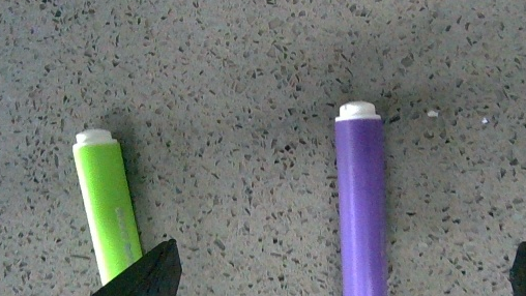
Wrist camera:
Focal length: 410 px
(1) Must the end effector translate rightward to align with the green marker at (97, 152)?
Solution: No.
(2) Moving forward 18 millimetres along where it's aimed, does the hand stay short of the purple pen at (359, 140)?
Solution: Yes.
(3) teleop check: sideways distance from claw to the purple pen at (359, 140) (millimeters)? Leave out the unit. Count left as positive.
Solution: -9
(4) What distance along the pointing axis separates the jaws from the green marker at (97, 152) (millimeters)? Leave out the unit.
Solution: 49
